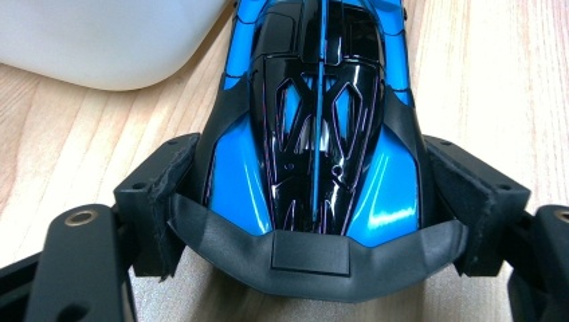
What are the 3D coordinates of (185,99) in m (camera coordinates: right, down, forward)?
(-0.042, -0.026, 0.122)

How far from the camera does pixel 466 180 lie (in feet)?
0.222

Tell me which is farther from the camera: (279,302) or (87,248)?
(279,302)

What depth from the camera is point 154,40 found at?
103 millimetres

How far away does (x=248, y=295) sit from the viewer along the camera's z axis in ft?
0.298

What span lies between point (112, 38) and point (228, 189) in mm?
70

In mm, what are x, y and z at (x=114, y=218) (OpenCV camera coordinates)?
(-37, 12, 64)

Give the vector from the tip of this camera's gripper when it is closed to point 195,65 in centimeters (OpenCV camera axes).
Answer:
(-4.5, -3.9, 2.3)

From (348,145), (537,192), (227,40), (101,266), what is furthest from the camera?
(227,40)

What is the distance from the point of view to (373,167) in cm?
7.5

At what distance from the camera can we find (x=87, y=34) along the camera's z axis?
0.312 feet

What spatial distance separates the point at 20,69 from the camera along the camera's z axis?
12.2cm

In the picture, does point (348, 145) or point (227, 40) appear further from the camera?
point (227, 40)

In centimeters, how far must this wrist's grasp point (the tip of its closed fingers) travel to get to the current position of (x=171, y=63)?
5.9

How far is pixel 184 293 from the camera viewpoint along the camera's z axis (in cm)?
9.1

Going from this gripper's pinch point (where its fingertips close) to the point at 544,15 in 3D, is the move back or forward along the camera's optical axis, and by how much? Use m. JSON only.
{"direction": "forward", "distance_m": 0.039}

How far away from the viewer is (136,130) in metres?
0.116

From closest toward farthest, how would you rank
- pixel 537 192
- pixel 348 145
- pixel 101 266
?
pixel 101 266 < pixel 348 145 < pixel 537 192

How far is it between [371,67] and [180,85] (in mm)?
82

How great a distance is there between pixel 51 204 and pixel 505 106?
0.596 ft

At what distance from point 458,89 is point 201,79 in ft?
0.367

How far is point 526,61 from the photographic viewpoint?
13.4cm

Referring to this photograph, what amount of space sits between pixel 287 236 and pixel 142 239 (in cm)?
3.5

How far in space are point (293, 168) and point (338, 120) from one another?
18mm

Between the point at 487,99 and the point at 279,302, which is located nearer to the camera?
the point at 279,302

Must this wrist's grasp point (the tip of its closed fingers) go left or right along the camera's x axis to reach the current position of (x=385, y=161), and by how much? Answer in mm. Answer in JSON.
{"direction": "right", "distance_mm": 21}

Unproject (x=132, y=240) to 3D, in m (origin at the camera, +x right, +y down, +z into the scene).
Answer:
(-0.035, 0.018, 0.066)
